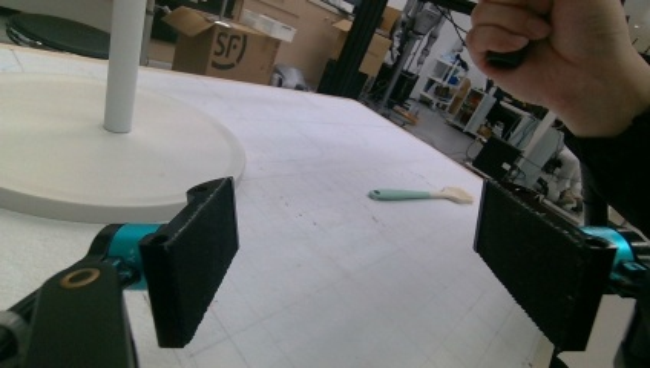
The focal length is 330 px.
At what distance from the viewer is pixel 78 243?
0.178 m

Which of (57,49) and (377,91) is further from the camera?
(377,91)

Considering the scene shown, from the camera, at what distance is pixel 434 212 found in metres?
0.405

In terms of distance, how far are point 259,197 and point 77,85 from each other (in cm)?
19.8

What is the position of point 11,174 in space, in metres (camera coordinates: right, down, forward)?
(-0.176, -0.005, 0.185)

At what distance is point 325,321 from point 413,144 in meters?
0.494

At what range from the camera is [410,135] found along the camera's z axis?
2.267 feet

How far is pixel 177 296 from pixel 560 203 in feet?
13.449

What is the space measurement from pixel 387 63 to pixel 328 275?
3622 millimetres

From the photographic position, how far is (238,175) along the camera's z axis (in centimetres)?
27.9

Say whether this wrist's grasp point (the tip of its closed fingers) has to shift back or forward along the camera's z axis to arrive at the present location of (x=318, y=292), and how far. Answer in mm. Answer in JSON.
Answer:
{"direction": "forward", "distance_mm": 103}

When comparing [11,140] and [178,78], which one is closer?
[11,140]

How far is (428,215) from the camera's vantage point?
0.389 m

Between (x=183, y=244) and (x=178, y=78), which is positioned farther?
(x=178, y=78)

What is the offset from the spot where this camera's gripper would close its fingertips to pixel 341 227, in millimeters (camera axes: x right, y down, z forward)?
(4, 32, 180)

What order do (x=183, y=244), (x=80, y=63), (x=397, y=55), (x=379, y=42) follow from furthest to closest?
1. (x=397, y=55)
2. (x=379, y=42)
3. (x=80, y=63)
4. (x=183, y=244)

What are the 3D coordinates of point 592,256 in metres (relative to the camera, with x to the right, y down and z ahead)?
(0.053, 0.014, 0.065)

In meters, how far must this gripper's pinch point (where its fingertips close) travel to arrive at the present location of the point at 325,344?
0.110

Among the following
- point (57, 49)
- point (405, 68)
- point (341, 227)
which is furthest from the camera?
point (405, 68)

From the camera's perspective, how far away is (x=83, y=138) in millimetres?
238

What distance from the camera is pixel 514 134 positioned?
3409mm

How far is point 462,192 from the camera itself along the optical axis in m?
0.494

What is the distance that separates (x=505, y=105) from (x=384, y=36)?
1839mm

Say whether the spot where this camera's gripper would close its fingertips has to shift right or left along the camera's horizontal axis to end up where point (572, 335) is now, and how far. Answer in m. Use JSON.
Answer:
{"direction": "right", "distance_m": 0.043}

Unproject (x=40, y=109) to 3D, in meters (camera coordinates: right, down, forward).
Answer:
(-0.214, -0.055, 0.248)

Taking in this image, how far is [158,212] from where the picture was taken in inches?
8.35

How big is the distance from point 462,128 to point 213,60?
361.4 cm
